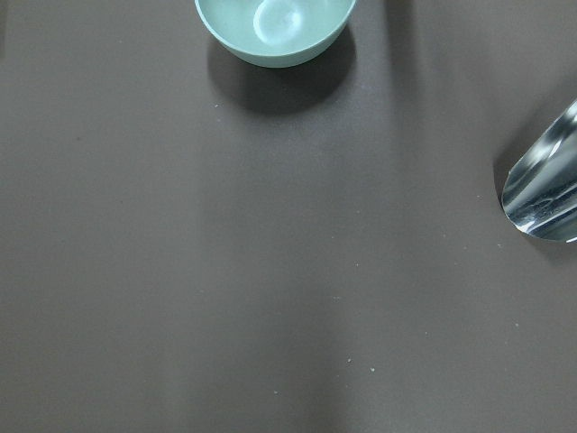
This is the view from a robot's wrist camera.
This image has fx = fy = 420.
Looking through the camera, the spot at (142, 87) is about 38.9 centimeters away.
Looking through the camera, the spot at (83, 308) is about 36.0 centimeters away.
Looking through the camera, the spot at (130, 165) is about 37.7 centimeters away.
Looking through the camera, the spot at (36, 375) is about 35.4 centimeters away.
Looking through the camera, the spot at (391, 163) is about 35.8 centimeters away.
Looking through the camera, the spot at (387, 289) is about 34.1 centimeters away.
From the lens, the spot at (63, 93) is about 39.5 centimeters away.
